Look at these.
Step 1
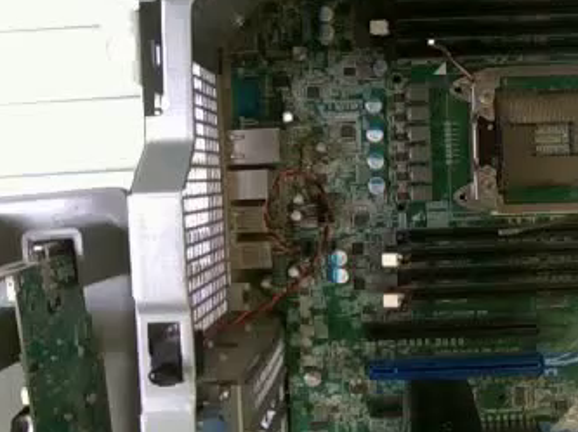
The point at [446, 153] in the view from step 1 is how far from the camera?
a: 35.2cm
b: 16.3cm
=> a
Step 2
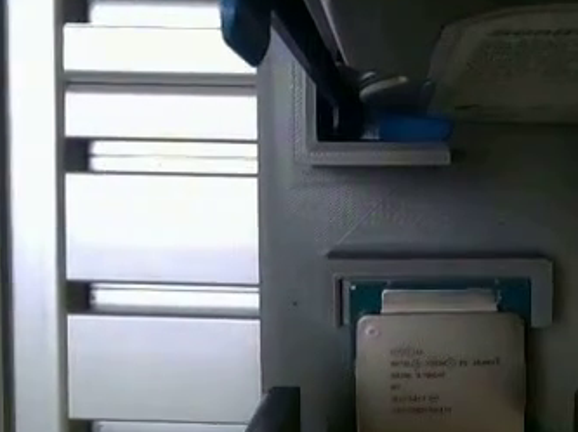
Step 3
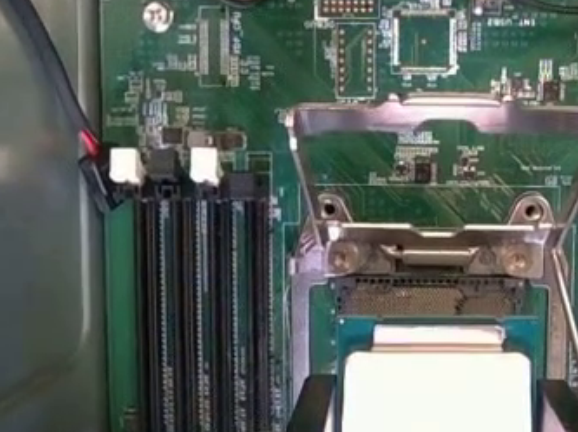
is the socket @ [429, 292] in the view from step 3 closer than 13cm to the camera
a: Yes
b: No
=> b
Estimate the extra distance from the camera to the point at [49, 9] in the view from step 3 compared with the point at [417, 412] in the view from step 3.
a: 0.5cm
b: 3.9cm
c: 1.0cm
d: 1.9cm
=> b
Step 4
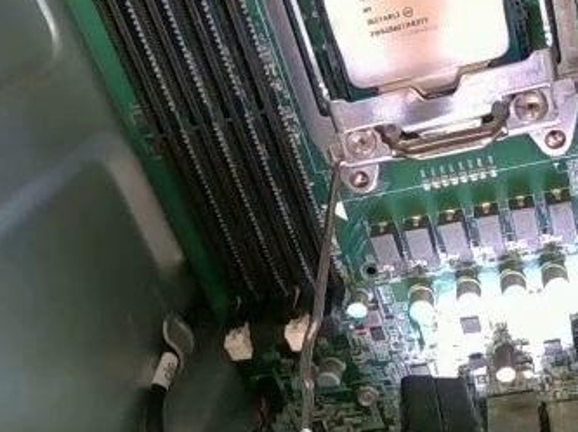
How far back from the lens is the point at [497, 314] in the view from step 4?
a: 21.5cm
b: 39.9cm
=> a
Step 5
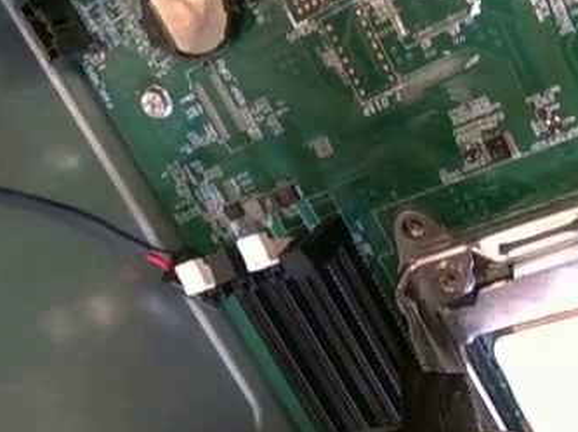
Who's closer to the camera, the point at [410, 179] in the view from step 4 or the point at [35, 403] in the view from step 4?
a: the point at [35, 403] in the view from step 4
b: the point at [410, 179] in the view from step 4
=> a
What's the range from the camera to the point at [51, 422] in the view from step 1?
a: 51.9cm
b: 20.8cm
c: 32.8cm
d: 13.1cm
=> c
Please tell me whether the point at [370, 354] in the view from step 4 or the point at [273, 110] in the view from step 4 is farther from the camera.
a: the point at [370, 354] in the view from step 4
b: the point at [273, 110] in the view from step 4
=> a
